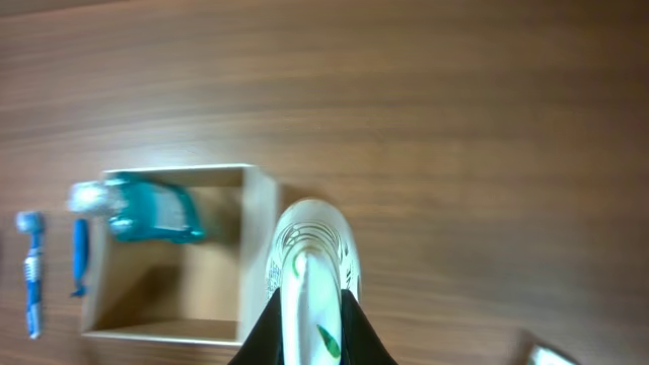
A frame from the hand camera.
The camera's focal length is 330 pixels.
point (287, 318) depth from viewpoint: 0.07m.
point (433, 268) z distance from camera: 0.40m.
range to point (223, 52): 0.52m.
direct distance point (223, 52)–point (616, 33): 0.54m.
lens-to-point (203, 160) distance: 0.48m.
point (433, 268) to point (491, 21) straight line: 0.34m.
range to point (392, 93): 0.45m.
Euclidean distance point (392, 93) to point (287, 318): 0.42m.
